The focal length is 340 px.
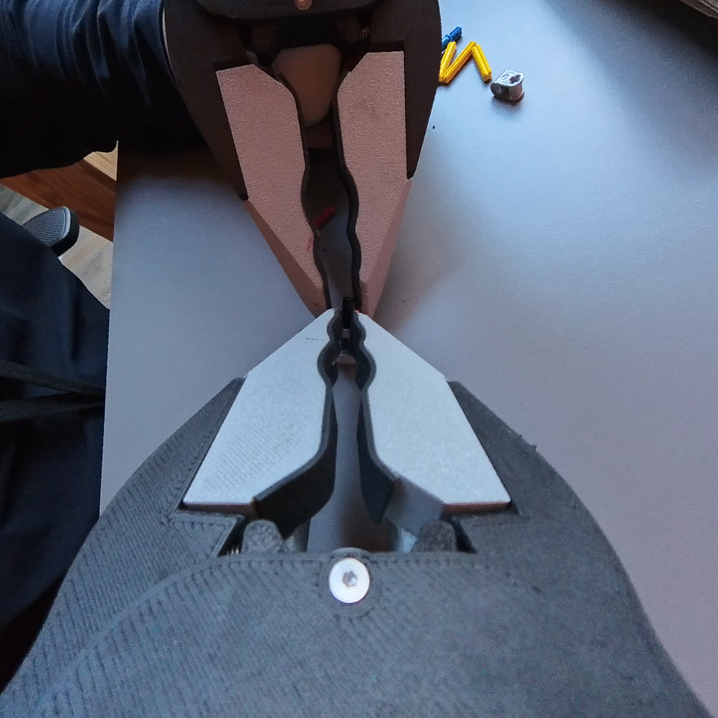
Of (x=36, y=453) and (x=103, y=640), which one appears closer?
(x=103, y=640)

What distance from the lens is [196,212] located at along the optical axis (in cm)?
25.2

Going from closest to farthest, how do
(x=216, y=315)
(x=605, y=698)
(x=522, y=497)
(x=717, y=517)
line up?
(x=605, y=698) → (x=522, y=497) → (x=717, y=517) → (x=216, y=315)

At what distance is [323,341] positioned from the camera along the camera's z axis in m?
0.111

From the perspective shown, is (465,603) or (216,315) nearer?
(465,603)

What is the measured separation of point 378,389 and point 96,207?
1060 millimetres

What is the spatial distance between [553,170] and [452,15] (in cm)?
13.0

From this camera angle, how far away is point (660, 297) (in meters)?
0.119

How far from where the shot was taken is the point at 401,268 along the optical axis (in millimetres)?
165

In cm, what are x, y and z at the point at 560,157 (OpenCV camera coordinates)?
(8.6, -8.7, 14.5)

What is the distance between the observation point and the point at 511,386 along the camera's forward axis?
132 millimetres

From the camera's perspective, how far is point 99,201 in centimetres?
80.6

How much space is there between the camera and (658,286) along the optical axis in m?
0.120

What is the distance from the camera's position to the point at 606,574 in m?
0.057

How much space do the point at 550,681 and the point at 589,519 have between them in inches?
1.18

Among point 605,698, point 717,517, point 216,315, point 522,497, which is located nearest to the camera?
point 605,698

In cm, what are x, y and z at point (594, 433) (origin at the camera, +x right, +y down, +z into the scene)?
(7.9, 2.5, 11.8)

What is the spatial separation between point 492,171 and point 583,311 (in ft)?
0.258

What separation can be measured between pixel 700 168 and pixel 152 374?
29.2 centimetres

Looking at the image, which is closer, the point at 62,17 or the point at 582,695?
the point at 582,695

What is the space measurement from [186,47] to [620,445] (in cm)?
19.4

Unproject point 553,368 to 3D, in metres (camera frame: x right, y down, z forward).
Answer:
(0.071, 0.003, 0.128)

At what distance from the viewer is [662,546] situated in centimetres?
10.5
